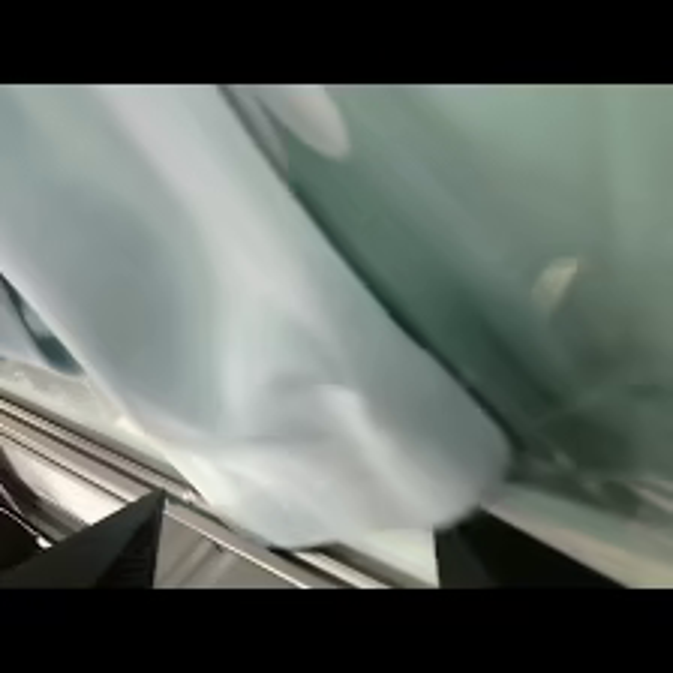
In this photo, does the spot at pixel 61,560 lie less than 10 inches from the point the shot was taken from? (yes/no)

yes

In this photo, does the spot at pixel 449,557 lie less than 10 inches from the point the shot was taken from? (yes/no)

yes

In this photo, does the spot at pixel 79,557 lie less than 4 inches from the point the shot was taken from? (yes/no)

no

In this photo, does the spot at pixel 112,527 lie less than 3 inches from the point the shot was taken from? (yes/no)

no

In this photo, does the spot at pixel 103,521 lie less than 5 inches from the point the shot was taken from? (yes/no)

no

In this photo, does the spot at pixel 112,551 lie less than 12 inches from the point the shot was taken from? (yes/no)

yes

